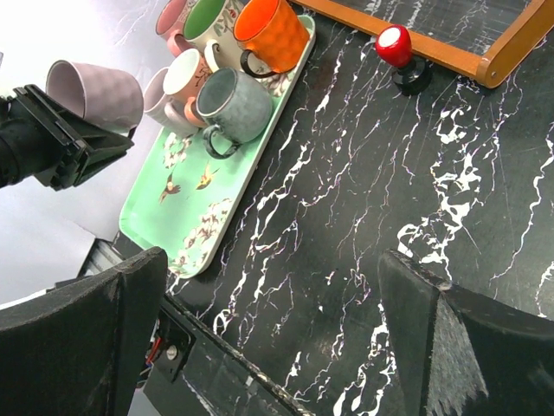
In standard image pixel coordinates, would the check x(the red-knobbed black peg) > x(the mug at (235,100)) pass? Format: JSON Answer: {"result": "yes"}
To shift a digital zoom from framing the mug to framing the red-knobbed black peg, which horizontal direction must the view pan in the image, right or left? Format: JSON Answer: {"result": "right"}
